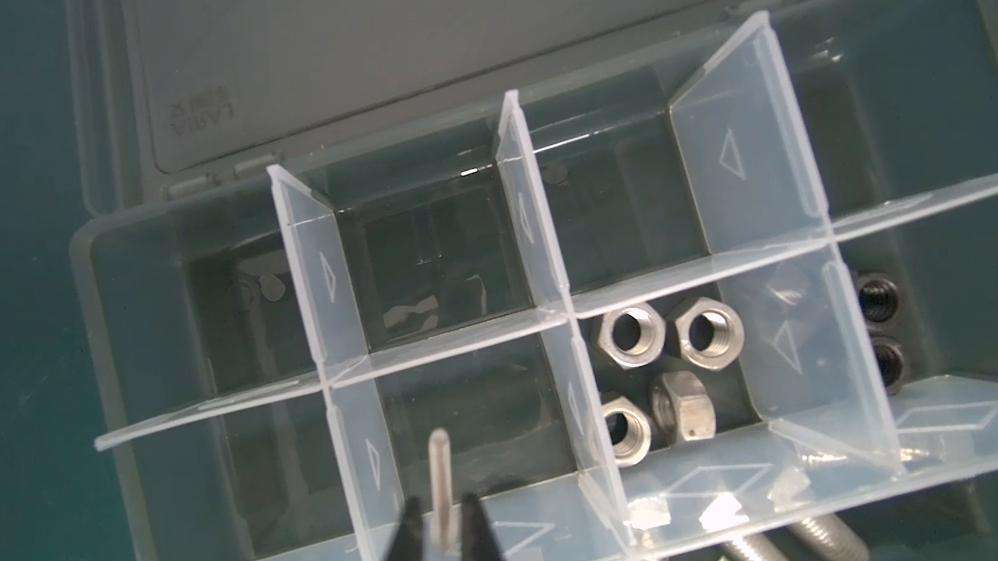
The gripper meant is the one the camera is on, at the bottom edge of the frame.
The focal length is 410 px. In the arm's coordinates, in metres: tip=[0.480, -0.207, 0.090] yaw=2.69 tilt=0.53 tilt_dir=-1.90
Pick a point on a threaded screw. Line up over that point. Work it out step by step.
Threaded screw: at (825, 534)
Going straight down, the gripper lands at: (449, 435)
Gap right in the image: about 0.133 m
Gap up in the image: about -0.026 m
Image right, in the arm's axes = (cos(yaw), sin(yaw)) = (cos(2.69), sin(2.69)) = (-0.900, 0.436)
Image up, in the arm's axes = (-sin(yaw), cos(yaw)) = (-0.436, -0.900)
Move = gap right * image right + gap up * image up = 0.133 * (-0.900, 0.436) + (-0.026) * (-0.436, -0.900) = (-0.108, 0.081) m
Goal = tip + move = (0.480, -0.207) + (-0.108, 0.081) = (0.372, -0.126) m
Length of the move = sqrt((-0.108)^2 + 0.081^2) = 0.135 m
Lined up before the move (within 0.02 m)? 0.135 >= 0.02, so no
